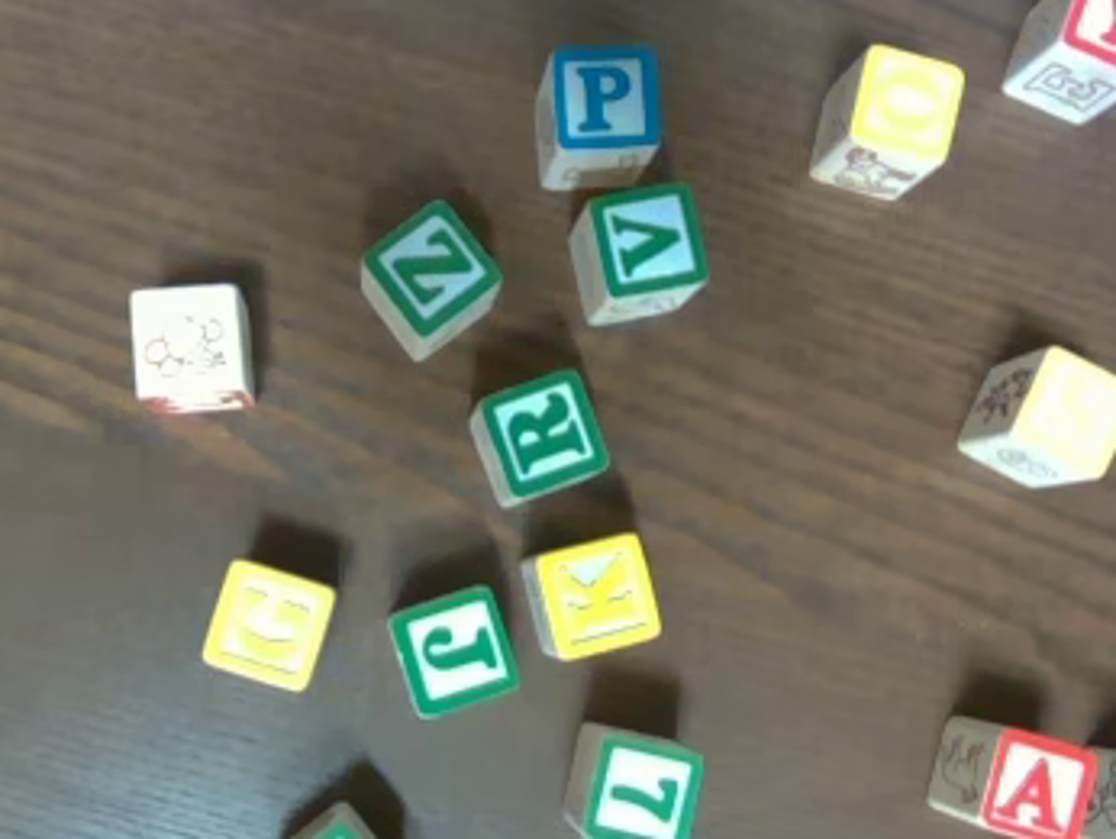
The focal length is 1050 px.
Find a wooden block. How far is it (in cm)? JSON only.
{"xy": [433, 272], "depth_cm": 29.3}
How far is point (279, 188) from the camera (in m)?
0.323
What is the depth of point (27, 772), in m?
0.315
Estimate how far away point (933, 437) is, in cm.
32.8
